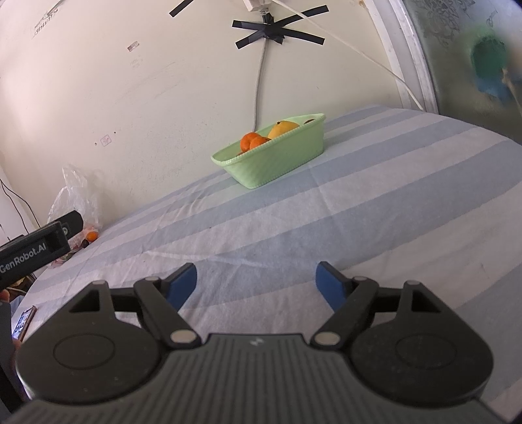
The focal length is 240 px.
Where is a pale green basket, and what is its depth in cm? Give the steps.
Pixel: (277, 163)
Endpoints: (228, 173), (323, 128)
Span in pixels = √((323 - 228)² + (173 - 128)²) = 105 px
Real span ≈ 14.7 cm
Depth = focal length · real span / span in pixels = 240 · 14.7 / 105 = 33.6 cm
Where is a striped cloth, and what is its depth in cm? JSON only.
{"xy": [326, 222], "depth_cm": 20.1}
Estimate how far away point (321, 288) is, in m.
0.121
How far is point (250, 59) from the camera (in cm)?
46.7
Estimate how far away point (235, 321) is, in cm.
15.4
